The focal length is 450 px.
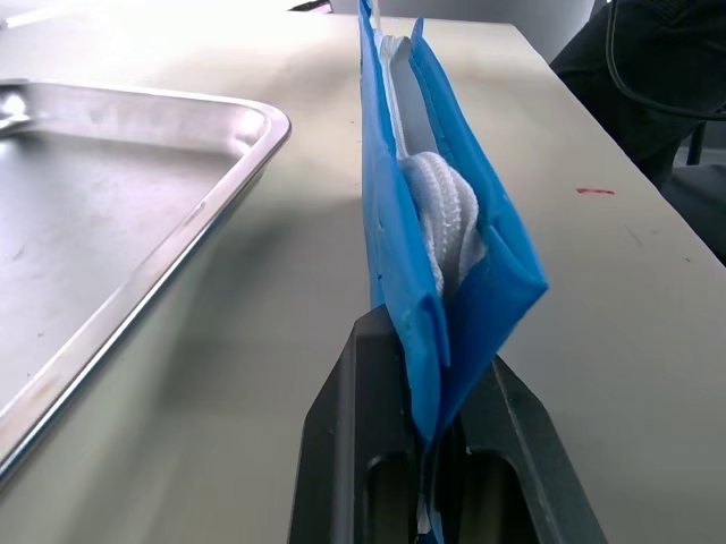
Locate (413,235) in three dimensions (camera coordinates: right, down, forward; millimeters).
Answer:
(8, -6, 70)

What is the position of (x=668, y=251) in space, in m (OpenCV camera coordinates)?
(0.134, -0.010, 0.195)

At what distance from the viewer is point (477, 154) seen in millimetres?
85

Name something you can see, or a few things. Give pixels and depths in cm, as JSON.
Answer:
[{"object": "pack", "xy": [420, 227], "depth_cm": 7.3}]

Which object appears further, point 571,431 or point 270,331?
point 270,331

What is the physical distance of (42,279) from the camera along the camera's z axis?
17.3cm

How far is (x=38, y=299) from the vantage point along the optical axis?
0.537ft

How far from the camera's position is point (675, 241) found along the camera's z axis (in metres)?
0.201

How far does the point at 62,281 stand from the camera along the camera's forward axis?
17.2cm

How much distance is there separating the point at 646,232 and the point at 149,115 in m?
0.280

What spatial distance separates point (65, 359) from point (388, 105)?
0.329ft

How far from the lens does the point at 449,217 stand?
7.2 centimetres

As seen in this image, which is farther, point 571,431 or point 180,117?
point 180,117

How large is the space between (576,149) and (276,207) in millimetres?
196

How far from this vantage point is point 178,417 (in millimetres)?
122

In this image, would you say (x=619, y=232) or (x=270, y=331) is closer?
(x=270, y=331)

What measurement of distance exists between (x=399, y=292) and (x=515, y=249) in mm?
18

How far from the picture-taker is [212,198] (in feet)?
0.571
